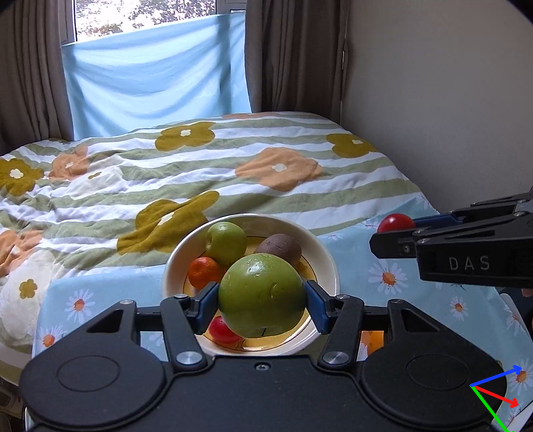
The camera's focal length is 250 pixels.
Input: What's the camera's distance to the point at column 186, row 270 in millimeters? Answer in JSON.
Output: {"answer_mm": 296}
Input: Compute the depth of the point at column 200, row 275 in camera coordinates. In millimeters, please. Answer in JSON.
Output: {"answer_mm": 268}
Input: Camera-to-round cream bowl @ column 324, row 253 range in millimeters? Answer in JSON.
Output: {"answer_mm": 294}
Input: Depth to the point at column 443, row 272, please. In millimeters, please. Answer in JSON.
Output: {"answer_mm": 85}
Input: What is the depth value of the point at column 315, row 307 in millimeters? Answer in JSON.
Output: {"answer_mm": 114}
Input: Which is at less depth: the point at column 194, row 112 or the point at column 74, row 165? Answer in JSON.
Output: {"answer": "point at column 74, row 165"}
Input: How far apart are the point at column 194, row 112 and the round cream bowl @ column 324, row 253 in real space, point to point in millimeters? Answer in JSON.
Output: {"answer_mm": 1369}
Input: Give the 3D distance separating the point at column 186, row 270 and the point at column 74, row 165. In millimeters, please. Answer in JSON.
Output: {"answer_mm": 994}
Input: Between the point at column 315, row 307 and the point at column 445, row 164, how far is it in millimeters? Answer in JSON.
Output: {"answer_mm": 956}
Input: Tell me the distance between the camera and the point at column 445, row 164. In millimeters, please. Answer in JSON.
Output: {"answer_mm": 731}
